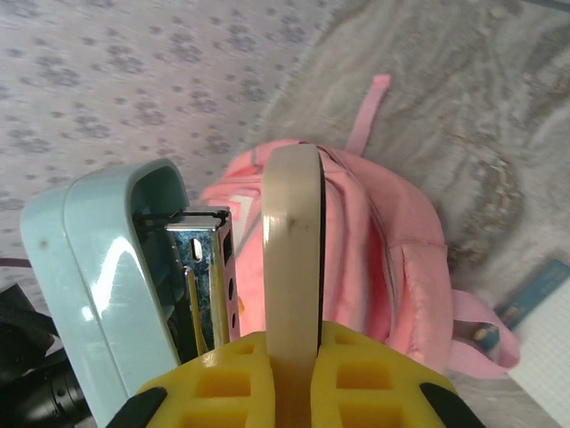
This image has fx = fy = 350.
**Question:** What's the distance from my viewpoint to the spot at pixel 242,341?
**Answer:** approx. 8.4 cm

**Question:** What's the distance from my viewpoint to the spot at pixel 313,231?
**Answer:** approx. 6.3 cm

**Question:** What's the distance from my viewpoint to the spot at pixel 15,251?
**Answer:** approx. 60.5 cm

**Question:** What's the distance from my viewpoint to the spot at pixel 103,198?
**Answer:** approx. 7.1 cm

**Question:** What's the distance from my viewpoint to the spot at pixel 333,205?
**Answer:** approx. 31.5 cm

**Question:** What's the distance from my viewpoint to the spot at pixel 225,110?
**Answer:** approx. 60.1 cm

